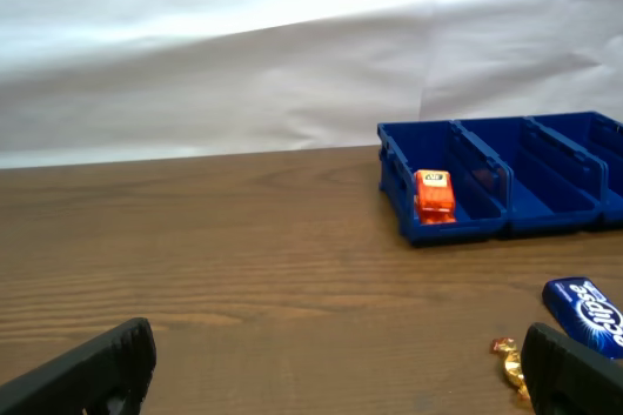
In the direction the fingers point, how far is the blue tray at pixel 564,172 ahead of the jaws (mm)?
345 mm
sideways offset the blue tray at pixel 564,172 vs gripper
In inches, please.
right by 9.6 in
